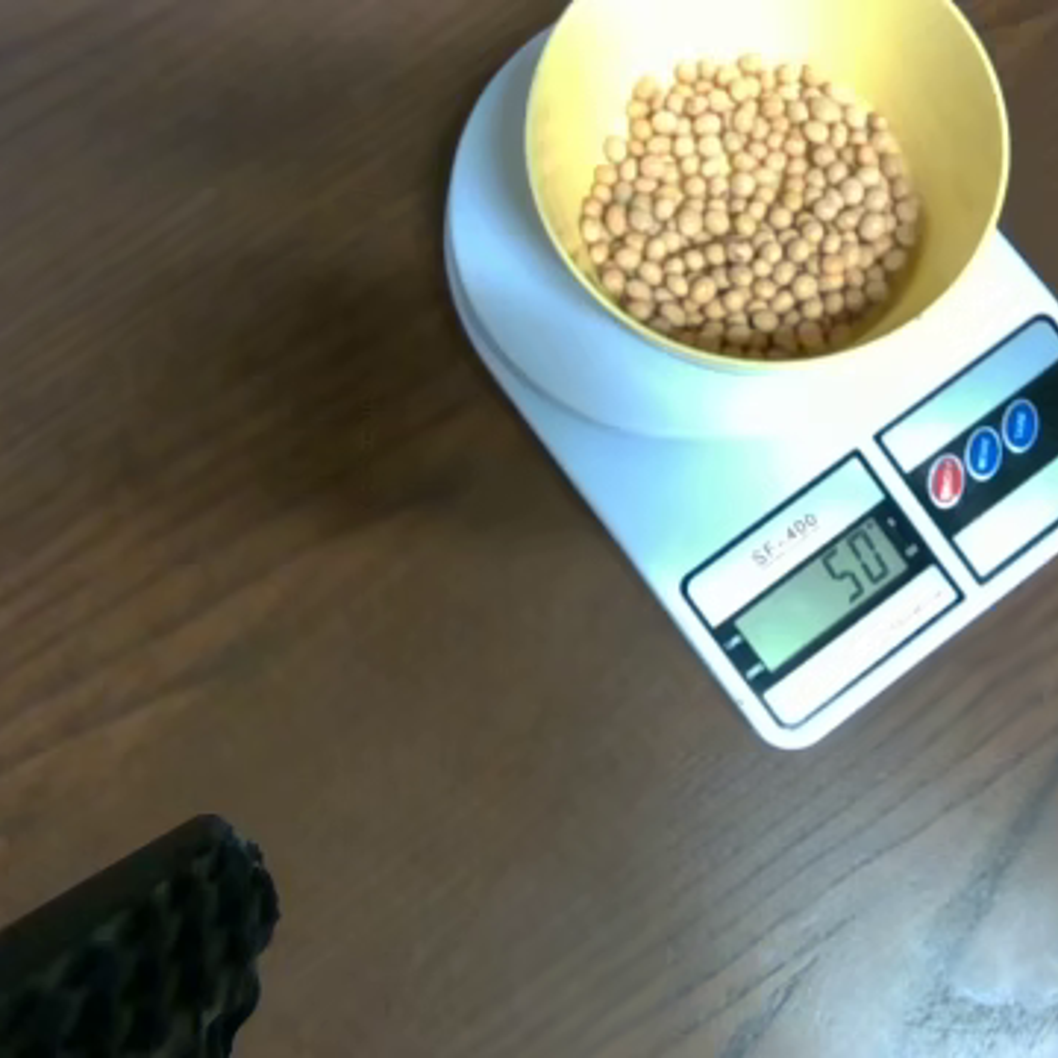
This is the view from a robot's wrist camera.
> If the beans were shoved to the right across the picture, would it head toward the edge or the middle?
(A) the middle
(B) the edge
B
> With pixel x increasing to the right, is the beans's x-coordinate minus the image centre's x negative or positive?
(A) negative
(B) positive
B
